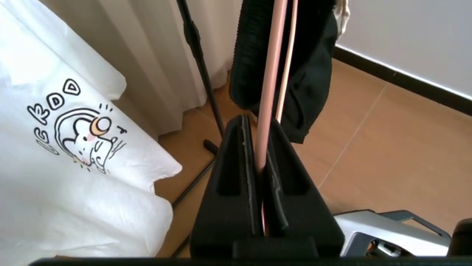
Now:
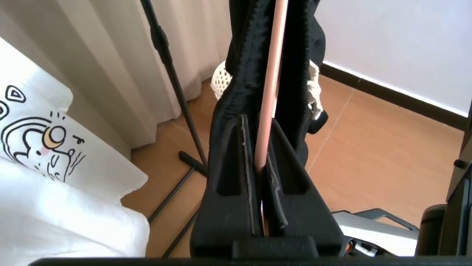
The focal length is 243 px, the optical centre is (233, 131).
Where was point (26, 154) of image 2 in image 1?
[74, 139]
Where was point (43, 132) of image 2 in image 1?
[91, 122]
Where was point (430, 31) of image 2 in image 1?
out of view
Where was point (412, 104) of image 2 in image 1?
[452, 101]
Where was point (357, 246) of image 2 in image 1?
[379, 246]
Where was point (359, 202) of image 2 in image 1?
[384, 200]
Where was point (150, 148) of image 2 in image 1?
[176, 135]
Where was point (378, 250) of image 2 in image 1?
[402, 251]
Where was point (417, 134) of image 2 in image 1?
[455, 134]
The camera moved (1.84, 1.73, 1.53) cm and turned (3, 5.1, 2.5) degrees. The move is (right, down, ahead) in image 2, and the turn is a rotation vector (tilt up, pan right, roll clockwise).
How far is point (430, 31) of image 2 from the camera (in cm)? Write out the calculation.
Match in image 1: out of view, so can't triangulate
Depth by eye ≈ 108.9 cm
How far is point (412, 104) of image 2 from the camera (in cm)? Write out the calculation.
Match in image 1: (452, 101)
Lens distortion: small
With the camera's turn undone = (452, 101) rotated by (-3, -5.1, -2.5) degrees = (413, 107)
Parallax in y = 107 - 104 = 3 px, too small to triangulate
Depth by eye ≈ 137.7 cm
